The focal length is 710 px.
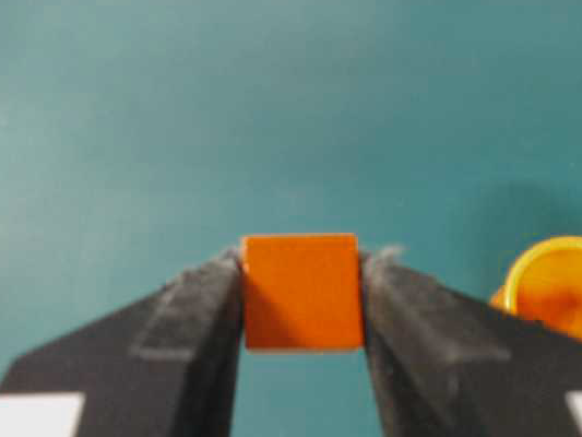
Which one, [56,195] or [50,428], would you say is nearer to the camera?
[50,428]

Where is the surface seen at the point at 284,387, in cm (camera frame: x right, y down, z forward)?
(-0.3, 7.6, 31.7)

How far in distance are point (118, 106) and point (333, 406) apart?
17.7 cm

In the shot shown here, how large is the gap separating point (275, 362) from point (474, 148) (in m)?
0.138

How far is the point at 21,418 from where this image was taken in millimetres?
71

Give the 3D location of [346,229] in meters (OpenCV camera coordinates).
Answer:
(0.026, 0.005, 0.333)

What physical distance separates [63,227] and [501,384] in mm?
289

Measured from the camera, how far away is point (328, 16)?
0.357m

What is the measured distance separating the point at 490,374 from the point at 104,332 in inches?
1.90

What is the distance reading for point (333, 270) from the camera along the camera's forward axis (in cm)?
13.6

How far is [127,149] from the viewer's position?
0.344m

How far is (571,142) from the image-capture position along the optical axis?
13.41 inches

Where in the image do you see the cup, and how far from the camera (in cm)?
[566,293], 30.3 cm

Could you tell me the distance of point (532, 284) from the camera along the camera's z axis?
30.3cm

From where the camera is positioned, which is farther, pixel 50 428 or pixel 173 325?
pixel 173 325

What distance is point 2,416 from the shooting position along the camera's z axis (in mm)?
71

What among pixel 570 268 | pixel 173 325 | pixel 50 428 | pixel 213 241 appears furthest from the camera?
pixel 213 241

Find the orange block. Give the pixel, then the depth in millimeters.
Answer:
(303,293), 135 millimeters

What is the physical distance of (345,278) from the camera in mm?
135
